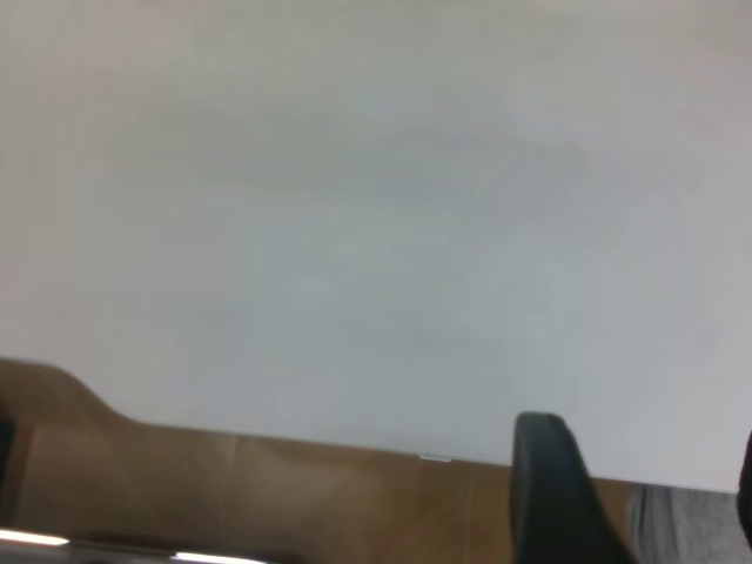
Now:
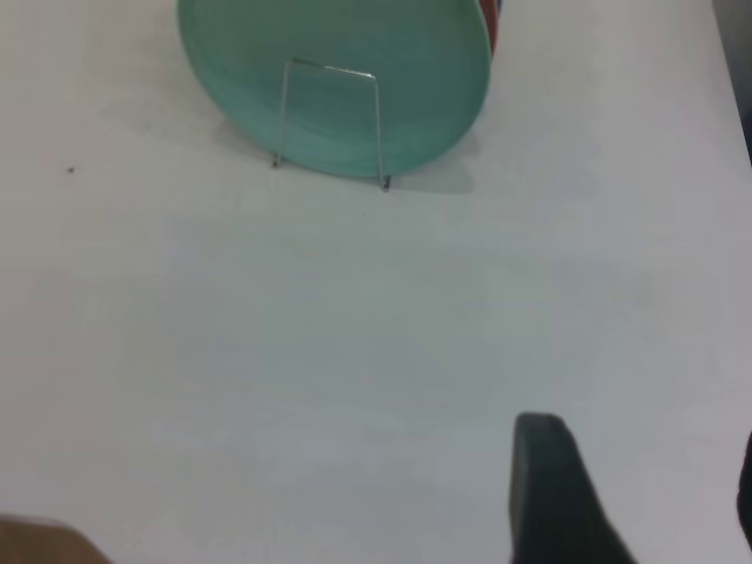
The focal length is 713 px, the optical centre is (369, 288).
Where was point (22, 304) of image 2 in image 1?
out of view
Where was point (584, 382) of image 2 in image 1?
[618, 224]
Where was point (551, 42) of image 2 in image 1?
out of view
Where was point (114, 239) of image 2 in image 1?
[86, 45]
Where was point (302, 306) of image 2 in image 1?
[306, 132]
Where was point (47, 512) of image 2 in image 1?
[40, 356]
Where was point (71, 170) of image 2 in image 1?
out of view
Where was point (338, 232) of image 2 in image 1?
[348, 39]
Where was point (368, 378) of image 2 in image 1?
[379, 218]
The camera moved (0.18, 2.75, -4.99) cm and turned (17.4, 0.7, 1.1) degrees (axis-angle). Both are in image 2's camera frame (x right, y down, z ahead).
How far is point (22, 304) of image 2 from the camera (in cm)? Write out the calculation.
In image 1: out of view, so can't triangulate
Estimated depth ≈ 47.1 cm
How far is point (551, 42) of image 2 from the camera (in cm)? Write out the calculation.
In image 1: out of view, so can't triangulate
Estimated depth ≈ 63.8 cm
